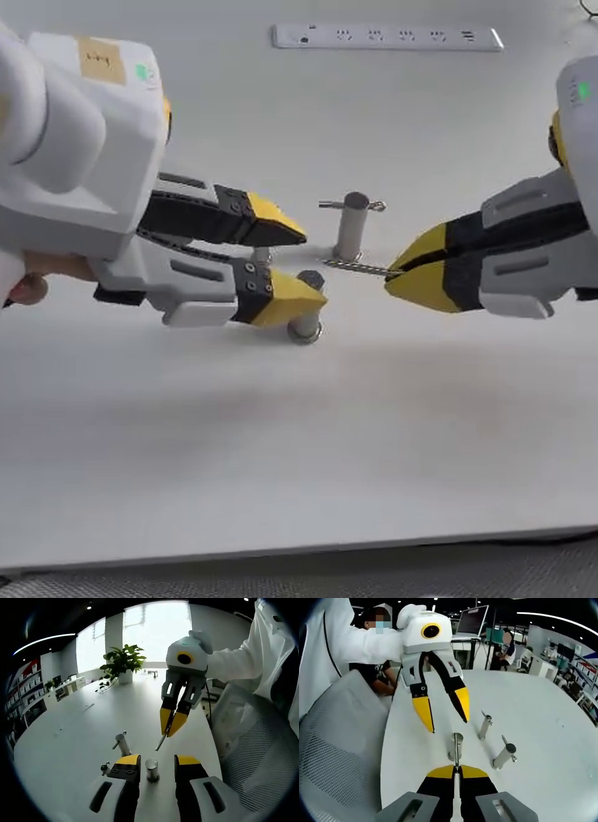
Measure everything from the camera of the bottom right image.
Tell me how far it is between the point at x=542, y=665 and the point at x=521, y=738.
Options: 130 inches | 248 inches
130 inches

Can you tell how far the point at x=542, y=665 is from the camera?
Options: 9 inches | 83 inches | 19 inches | 39 inches
83 inches

Say the depth of the point at x=542, y=676.
Options: 169 inches | 91 inches
91 inches

